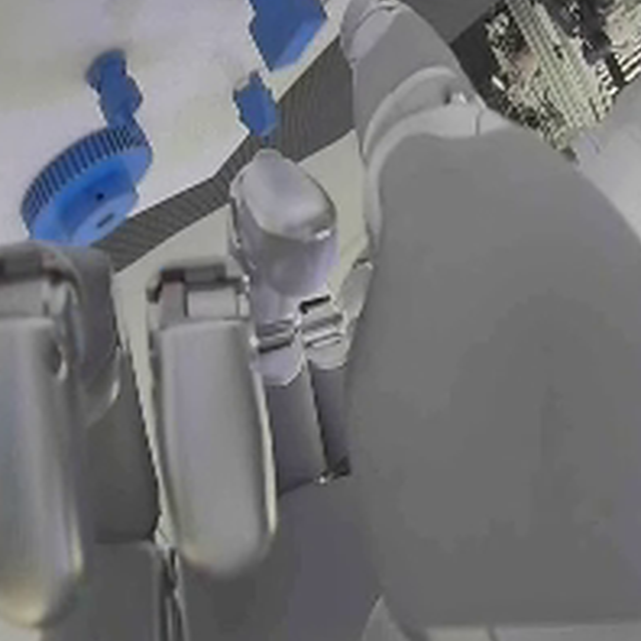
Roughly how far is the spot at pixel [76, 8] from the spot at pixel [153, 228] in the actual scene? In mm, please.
246 mm.

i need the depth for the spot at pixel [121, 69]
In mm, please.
131 mm.

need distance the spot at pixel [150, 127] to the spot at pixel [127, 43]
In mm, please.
70 mm.

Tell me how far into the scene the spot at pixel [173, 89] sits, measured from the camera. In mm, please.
175 mm.

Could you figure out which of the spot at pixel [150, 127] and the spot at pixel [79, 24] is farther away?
The spot at pixel [150, 127].

